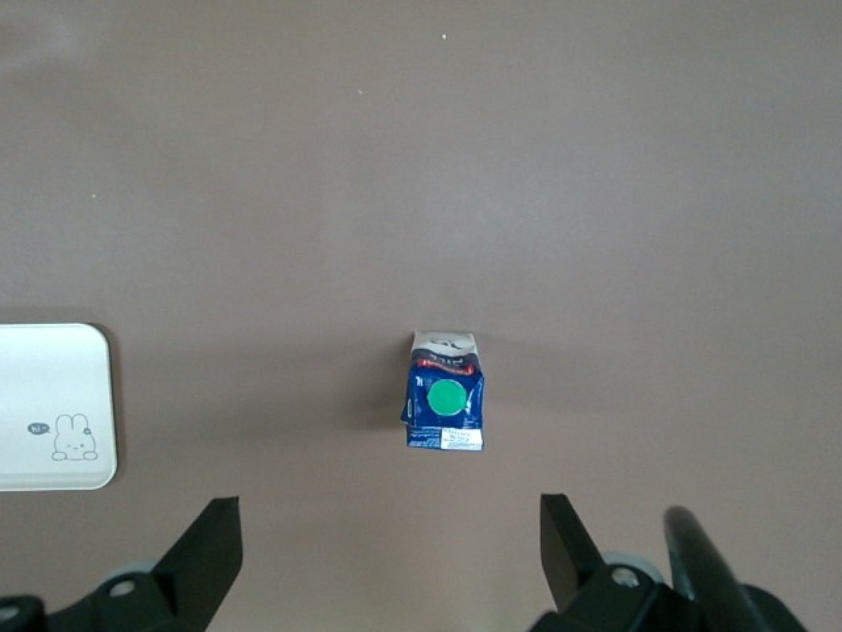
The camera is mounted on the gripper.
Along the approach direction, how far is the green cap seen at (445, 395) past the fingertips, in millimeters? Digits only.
287
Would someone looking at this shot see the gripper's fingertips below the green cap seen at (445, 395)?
Yes
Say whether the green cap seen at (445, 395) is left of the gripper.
No
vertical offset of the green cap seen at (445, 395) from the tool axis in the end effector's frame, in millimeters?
down by 43
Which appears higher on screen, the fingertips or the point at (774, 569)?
The fingertips
